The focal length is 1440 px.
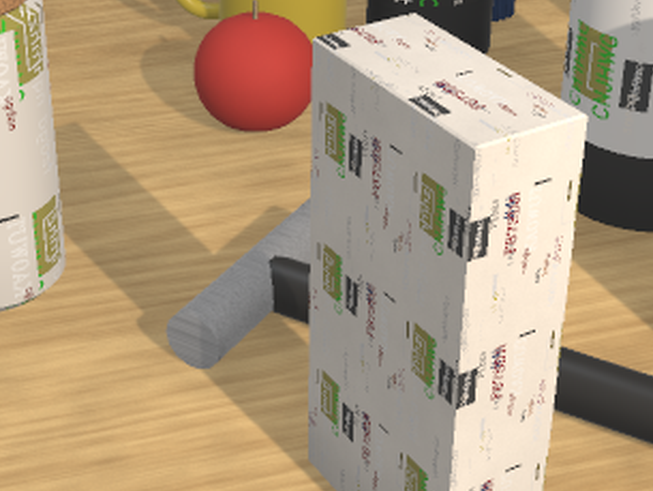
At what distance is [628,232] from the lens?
70.1 cm

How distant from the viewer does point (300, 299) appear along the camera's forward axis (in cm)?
61.6

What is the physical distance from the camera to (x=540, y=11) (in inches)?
36.53

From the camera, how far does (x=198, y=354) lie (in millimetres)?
599

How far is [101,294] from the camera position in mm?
648
